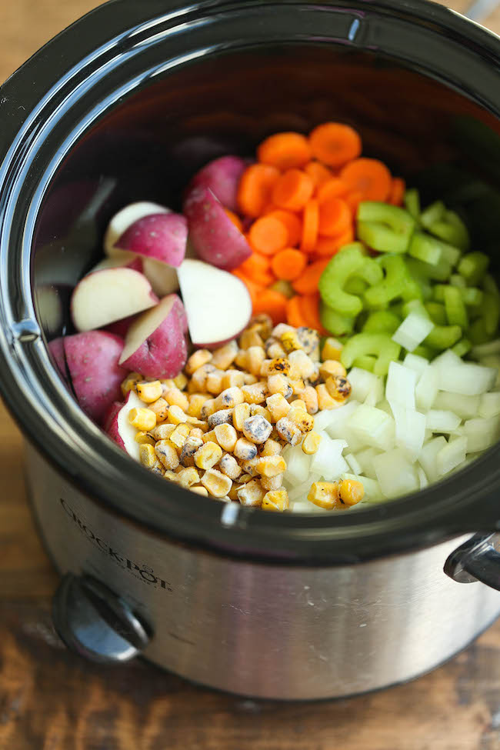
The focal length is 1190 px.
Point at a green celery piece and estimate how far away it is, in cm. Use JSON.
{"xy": [373, 348], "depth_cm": 56.4}
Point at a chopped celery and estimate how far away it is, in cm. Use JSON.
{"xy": [385, 226], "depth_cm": 59.2}
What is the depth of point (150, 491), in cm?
42.5
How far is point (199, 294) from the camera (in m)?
0.565
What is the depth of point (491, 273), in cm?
59.2
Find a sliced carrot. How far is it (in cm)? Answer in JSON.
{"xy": [310, 226], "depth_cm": 58.3}
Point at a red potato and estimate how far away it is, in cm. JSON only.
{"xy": [95, 370], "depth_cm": 53.9}
